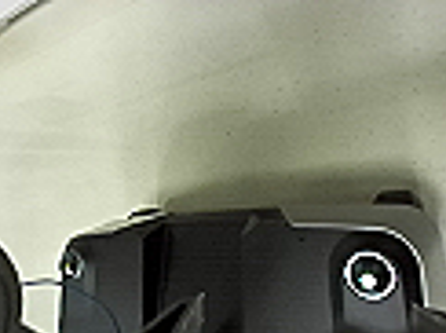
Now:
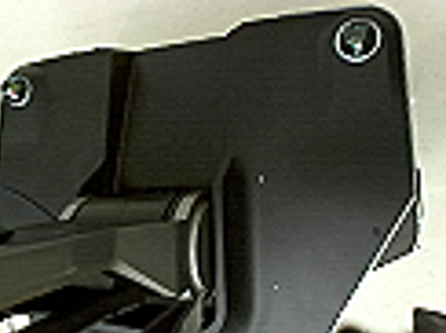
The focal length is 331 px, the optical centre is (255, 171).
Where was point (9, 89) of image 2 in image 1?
[66, 265]
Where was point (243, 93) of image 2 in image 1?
[256, 311]
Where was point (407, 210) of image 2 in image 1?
out of view
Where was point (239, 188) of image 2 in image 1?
out of view
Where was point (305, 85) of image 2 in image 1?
[317, 314]
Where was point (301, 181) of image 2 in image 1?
out of view
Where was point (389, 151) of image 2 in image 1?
out of view
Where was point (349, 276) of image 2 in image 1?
out of view
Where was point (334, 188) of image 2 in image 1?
out of view
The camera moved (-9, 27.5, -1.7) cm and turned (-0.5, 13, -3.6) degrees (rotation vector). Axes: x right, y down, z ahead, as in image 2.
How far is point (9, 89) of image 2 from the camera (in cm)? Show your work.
Same point in image 1: (66, 265)
Lens distortion: small
With the camera's turn undone = (66, 265) rotated by (0.5, -13, 3.6) degrees = (-57, 262)
Disparity in y = 262 - 89 = 173 px
Pixels from centre = 262 - 171 = 91 px
Depth = (focal length · move down - pixels from centre · move ahead) / disparity = (331 · 27.5 - 91 · (-1.7)) / 173 = (9102.5 - (-154.7)) / 173 = 9257.2 / 173 = 53.5 cm
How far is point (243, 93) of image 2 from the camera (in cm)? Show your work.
Same point in image 1: (256, 311)
Lens distortion: small
With the camera's turn undone = (256, 311) rotated by (0.5, -13, 3.6) degrees = (171, 309)
Disparity in y = 309 - 93 = 216 px
Pixels from centre = 309 - 171 = 138 px
Depth = (focal length · move down - pixels from centre · move ahead) / disparity = (331 · 27.5 - 138 · (-1.7)) / 216 = (9102.5 - (-234.6)) / 216 = 9337.1 / 216 = 43.2 cm
